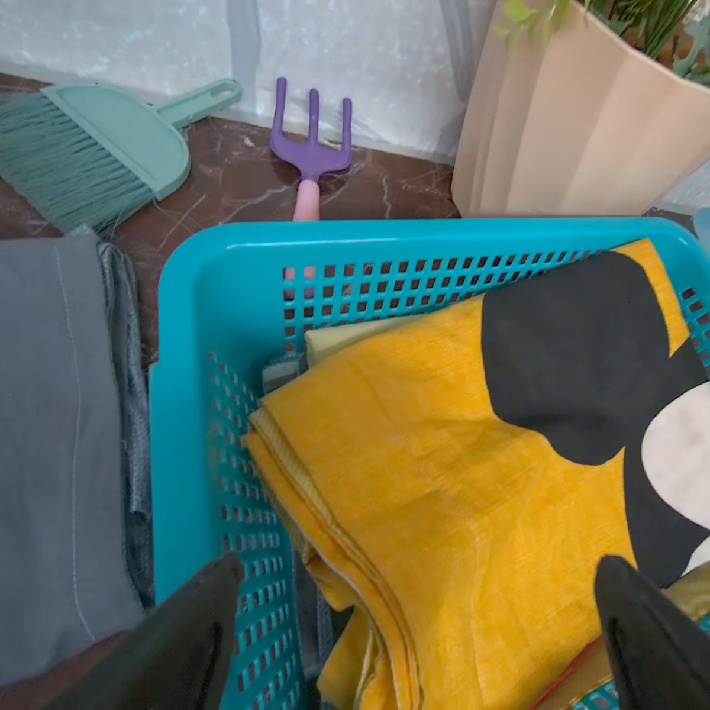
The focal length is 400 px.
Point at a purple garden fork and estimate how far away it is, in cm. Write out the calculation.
Location: (316, 161)
Endpoints: (271, 149), (351, 149)
Size in pixels = 351 - 271 = 80 px
True size ~ 7.1 cm
Distance from the camera = focal length * true size / size in pixels = 400 * 7.1 / 80 = 35.5 cm
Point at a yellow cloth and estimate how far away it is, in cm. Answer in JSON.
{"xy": [458, 528], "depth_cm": 18.3}
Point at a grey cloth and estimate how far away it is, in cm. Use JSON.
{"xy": [0, 587], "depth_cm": 17.2}
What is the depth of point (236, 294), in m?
0.192
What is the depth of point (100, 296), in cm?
22.5
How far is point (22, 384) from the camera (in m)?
0.204
